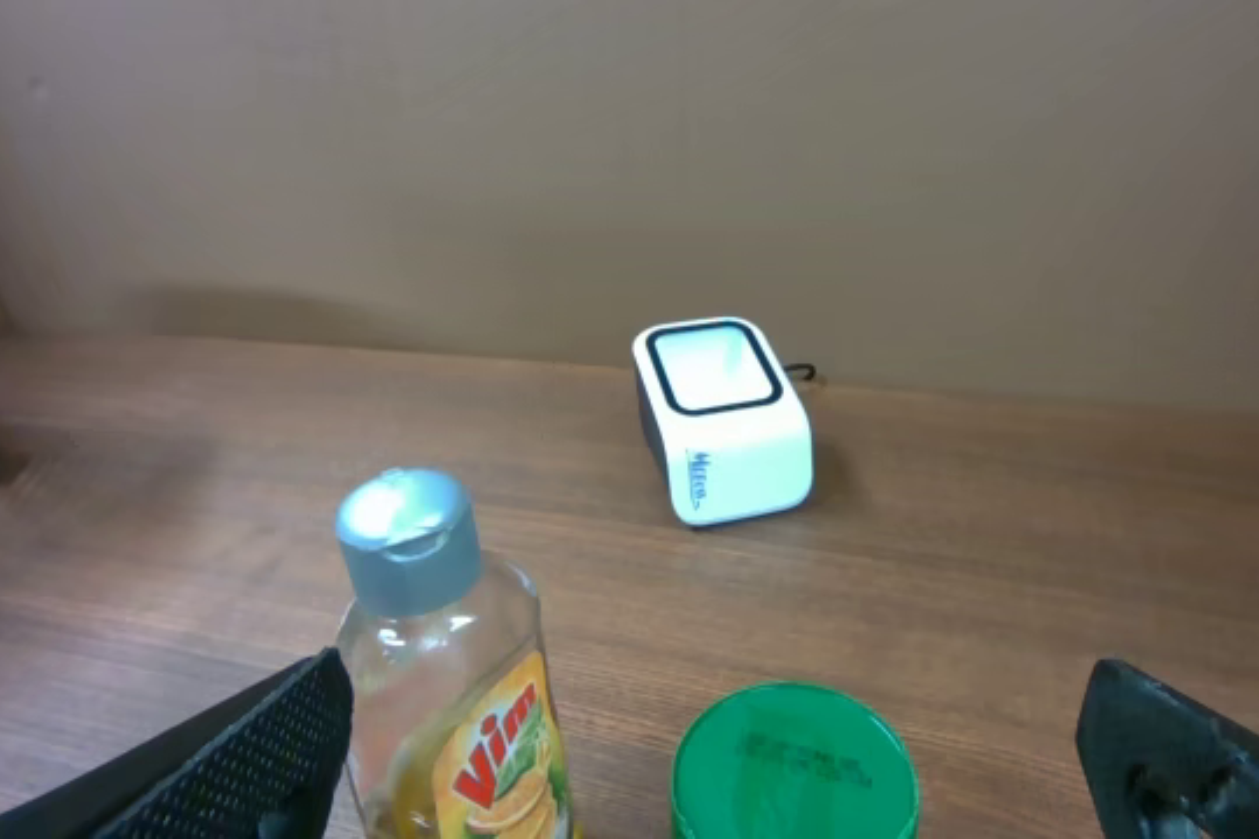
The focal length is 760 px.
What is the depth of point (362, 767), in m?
0.197
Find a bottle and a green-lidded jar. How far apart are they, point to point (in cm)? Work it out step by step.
Bottle: at (455, 770), depth ≈ 19.2 cm
Green-lidded jar: at (793, 770), depth ≈ 20.2 cm
Offset across the image ≈ 8.8 cm
Depth offset = 20.2 − 19.2 = 1.0 cm
Distance = √(offset across the image² + depth offset²) = √(8.8² + 1.0²) = 8.9 cm
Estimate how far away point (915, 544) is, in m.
0.433
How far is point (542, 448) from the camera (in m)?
0.549
